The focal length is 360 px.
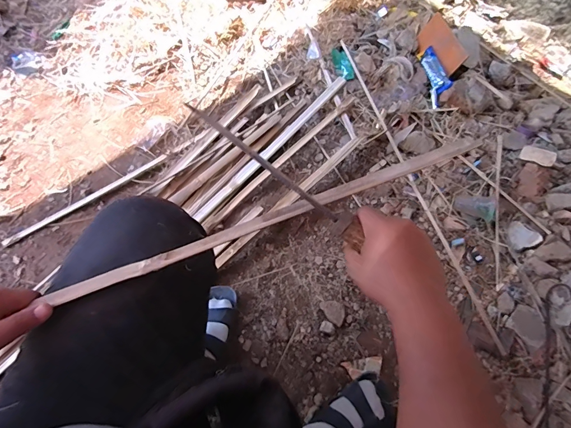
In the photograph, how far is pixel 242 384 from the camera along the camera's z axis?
33.1cm

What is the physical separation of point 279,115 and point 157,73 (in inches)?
17.49

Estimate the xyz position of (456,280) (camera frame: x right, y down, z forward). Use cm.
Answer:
(40.5, 15.7, 81.9)

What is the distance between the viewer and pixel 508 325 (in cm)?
75.4

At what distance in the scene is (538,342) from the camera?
2.411 ft

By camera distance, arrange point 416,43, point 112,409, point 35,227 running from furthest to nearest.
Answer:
point 416,43, point 35,227, point 112,409

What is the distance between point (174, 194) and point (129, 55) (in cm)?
55.2

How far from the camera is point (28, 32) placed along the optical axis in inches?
50.34

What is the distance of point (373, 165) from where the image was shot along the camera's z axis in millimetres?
961

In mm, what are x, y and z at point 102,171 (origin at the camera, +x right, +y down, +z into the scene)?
(-499, -117, 997)

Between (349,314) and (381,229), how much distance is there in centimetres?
48.5

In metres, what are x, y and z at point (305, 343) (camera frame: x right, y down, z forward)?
(0.045, 0.282, 0.773)

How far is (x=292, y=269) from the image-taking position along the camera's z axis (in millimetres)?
853

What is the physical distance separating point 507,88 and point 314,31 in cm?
61.1

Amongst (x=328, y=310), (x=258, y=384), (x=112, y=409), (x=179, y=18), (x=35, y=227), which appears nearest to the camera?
(x=258, y=384)

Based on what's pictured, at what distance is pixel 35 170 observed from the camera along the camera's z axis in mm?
1011

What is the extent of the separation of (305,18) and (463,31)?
19.02 inches

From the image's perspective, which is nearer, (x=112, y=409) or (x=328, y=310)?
(x=112, y=409)

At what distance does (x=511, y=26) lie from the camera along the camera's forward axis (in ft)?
3.775

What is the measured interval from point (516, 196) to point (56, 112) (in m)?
1.337

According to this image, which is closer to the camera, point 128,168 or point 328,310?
point 328,310

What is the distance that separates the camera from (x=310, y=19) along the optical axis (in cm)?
114.4

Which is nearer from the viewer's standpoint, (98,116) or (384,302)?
(384,302)
